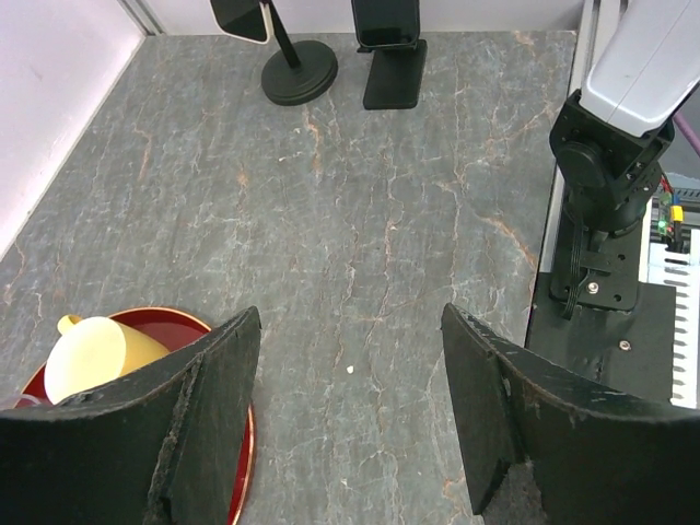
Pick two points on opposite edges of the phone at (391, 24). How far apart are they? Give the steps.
Real size ≈ 7.5 cm
Edge pixels: (354, 24), (419, 24)
Size in pixels = 419 - 354 = 65 px
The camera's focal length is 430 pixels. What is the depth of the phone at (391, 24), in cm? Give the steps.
Distance from the camera = focal length * real size / size in pixels = 430 * 7.5 / 65 = 49.6 cm
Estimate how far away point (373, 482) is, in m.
0.368
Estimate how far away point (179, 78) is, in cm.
68.2
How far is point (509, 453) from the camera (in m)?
0.084
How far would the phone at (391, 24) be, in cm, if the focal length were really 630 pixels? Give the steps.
Distance from the camera = focal length * real size / size in pixels = 630 * 7.5 / 65 = 72.7 cm
